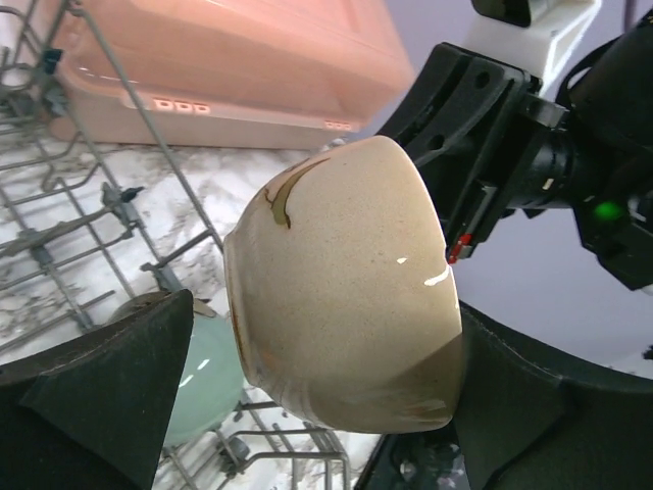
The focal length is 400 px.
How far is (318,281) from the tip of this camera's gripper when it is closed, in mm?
37

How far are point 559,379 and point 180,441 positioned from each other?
282mm

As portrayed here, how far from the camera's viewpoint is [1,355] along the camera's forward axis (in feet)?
1.00

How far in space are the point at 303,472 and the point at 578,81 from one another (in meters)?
0.46

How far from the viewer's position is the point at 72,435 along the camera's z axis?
3.17 inches

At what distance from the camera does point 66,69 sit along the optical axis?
0.989 ft

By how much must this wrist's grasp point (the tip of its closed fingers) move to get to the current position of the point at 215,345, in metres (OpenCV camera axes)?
(-0.077, 0.051, 0.144)

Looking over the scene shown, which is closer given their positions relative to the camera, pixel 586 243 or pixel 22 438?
pixel 22 438

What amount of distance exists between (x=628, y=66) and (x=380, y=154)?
166mm

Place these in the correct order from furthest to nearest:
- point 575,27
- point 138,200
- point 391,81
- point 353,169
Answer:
point 391,81
point 138,200
point 575,27
point 353,169

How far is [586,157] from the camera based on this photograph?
23.5cm

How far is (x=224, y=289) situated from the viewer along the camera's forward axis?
47.0 cm

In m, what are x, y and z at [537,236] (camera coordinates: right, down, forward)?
(0.382, -0.025, 0.733)

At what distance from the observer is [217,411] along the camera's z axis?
0.969 feet

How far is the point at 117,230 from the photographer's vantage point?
0.40m

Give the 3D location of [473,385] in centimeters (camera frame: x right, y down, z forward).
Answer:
(3.9, 3.6, 10.7)

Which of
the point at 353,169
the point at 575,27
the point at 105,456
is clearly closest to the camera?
the point at 105,456

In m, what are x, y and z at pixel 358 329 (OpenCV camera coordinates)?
(0.008, 0.022, 0.112)

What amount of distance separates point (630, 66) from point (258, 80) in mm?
309

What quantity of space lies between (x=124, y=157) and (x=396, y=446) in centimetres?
52.1

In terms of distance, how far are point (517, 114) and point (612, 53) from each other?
0.08 m

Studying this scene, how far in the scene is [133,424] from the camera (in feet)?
0.34

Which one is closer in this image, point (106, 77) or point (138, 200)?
point (106, 77)

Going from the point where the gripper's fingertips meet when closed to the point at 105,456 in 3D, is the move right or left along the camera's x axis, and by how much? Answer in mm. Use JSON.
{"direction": "left", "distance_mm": 46}

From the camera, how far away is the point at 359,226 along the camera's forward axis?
11.3 centimetres

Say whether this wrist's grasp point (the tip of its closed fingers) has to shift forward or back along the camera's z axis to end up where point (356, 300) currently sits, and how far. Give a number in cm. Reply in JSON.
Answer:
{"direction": "back", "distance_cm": 3.8}

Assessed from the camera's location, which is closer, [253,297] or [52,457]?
[52,457]
